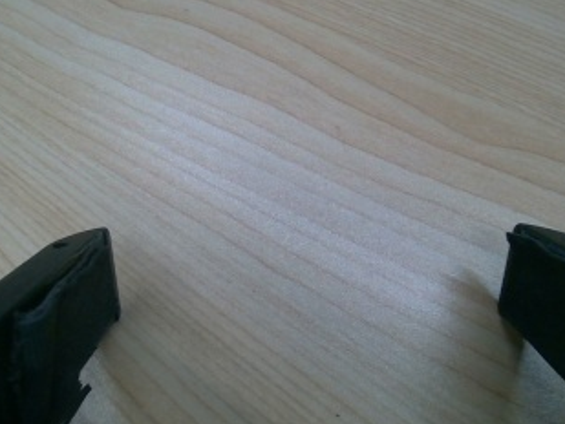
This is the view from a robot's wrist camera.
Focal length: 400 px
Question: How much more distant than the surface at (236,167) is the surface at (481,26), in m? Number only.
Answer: 0.029

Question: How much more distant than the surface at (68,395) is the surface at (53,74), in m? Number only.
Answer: 0.063

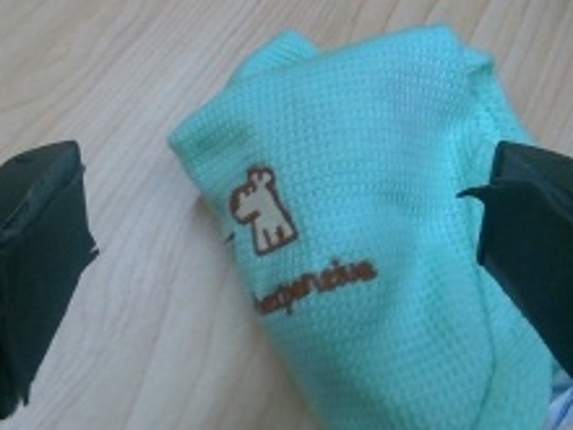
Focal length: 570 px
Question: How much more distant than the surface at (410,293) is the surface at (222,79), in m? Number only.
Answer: 0.071

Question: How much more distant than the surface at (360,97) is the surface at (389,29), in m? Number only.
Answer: 0.071

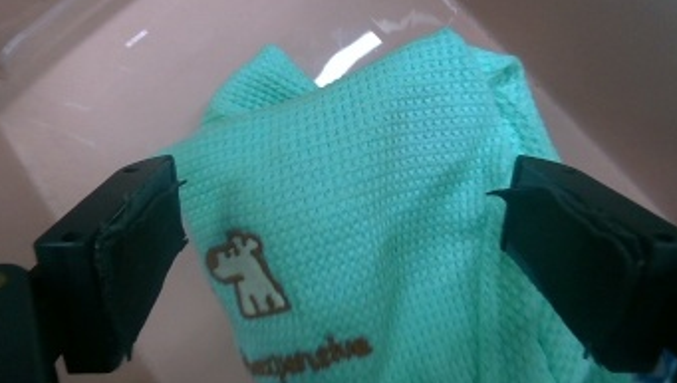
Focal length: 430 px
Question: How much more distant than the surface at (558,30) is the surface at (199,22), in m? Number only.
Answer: 0.027

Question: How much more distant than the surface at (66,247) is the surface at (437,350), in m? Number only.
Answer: 0.059

